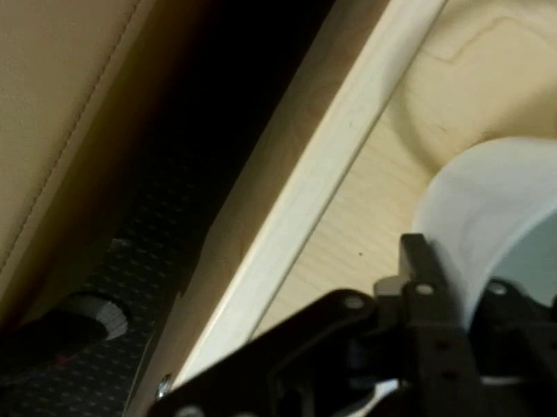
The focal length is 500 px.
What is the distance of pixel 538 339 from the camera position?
93 mm

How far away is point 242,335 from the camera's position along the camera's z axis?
214 mm

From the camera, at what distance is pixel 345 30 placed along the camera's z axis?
0.805ft

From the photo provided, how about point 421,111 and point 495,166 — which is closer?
point 495,166

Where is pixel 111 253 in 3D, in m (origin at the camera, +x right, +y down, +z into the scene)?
(-0.298, 0.082, 0.960)

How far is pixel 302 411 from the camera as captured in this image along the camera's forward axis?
10.3cm

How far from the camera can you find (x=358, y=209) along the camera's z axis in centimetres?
20.5

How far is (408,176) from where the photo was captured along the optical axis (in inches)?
7.98

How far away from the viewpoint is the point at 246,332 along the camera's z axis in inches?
8.44

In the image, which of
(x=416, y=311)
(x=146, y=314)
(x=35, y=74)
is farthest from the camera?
(x=146, y=314)

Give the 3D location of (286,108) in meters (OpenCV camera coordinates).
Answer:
(0.006, -0.061, 0.309)

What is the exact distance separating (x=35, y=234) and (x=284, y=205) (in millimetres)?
123

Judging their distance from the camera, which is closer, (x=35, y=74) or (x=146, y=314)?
(x=35, y=74)

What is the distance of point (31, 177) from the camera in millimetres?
238

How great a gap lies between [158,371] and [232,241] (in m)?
0.079

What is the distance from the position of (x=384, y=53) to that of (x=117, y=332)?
0.209 metres

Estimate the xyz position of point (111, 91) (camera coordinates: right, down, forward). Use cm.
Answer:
(-7.4, -5.3, 23.8)

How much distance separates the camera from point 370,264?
0.692 ft

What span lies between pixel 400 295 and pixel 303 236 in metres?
0.084

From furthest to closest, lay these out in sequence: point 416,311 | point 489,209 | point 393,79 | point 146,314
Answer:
1. point 146,314
2. point 393,79
3. point 489,209
4. point 416,311

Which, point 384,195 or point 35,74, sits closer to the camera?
point 384,195

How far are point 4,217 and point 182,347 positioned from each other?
0.318ft

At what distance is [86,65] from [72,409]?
0.973m
